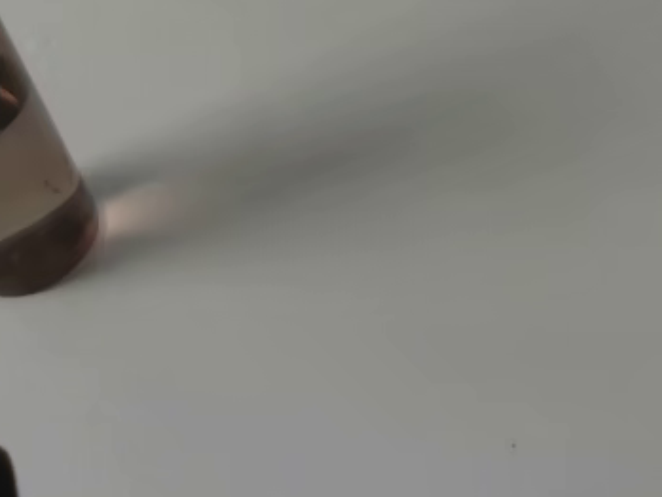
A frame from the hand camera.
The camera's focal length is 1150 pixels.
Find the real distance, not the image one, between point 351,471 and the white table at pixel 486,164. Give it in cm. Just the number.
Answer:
14.7
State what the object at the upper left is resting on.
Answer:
The brown container is resting on a plain, light grey-white surface.
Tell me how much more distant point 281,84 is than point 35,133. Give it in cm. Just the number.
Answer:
8.7
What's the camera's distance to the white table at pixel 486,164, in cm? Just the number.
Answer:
47.3
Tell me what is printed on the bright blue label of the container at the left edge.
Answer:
The label on that container is pale beige or pinkish, not bright blue, and no print on it is readable.
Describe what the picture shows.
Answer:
A brownish, see-through container with a pale label stands partly in view at the left on a plain light surface, casting a long soft shadow to the right, with a bit of something dark at the lower left edge.
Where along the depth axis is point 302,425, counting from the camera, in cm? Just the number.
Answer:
40.9
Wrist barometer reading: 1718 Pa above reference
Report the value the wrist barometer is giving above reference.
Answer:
The wrist barometer reads 1718 Pa above reference.
